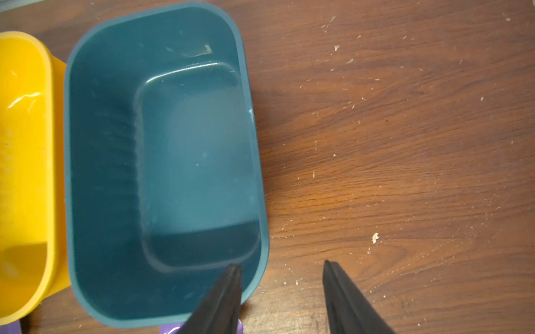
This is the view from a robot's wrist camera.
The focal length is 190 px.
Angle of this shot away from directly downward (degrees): 9
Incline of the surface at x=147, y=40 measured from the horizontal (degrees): 79
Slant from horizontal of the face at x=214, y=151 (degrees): 1
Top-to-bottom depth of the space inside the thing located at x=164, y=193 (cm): 6.6
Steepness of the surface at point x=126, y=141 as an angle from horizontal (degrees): 74
